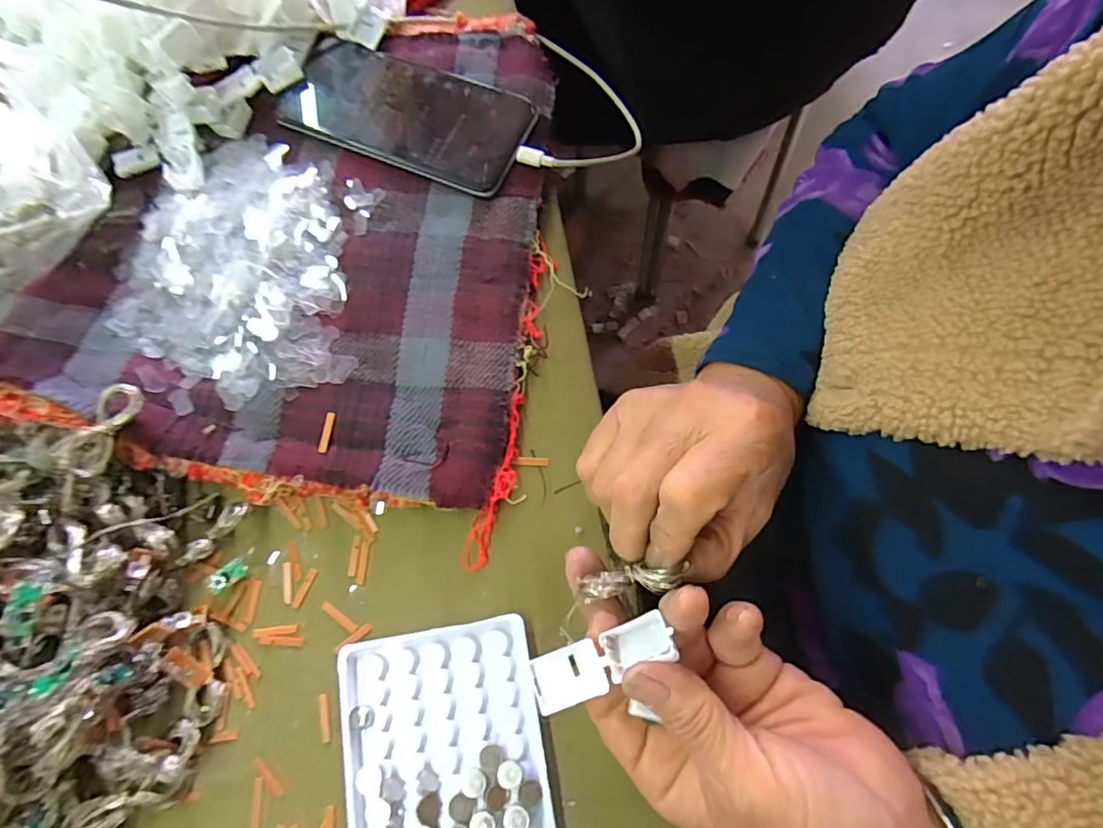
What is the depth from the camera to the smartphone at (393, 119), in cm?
36.3
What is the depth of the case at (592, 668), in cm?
21.3
